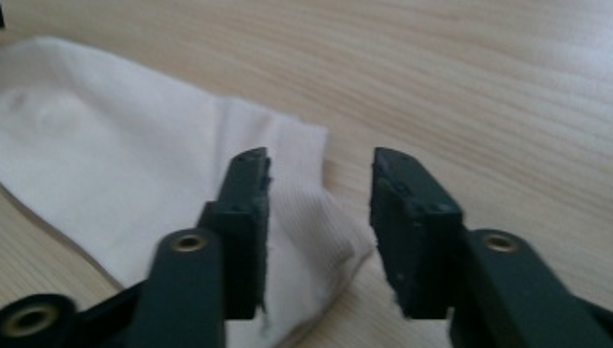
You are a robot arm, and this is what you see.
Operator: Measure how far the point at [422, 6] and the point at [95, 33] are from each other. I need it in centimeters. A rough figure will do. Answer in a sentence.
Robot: A straight line from the point at [422, 6] to the point at [95, 33] would be 20 cm long.
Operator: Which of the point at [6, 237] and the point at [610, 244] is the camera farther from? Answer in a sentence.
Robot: Depth comparison of the point at [6, 237] and the point at [610, 244]: the farther is the point at [6, 237].
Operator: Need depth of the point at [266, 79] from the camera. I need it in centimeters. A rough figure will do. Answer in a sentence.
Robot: The estimated depth of the point at [266, 79] from the camera is 19 cm.
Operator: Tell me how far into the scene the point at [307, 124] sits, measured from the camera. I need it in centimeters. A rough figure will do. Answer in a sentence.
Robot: The camera sees the point at [307, 124] at a depth of 17 cm.
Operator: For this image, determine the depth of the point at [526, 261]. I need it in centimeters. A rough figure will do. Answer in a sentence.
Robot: Along the camera's viewing axis, the point at [526, 261] is 7 cm out.
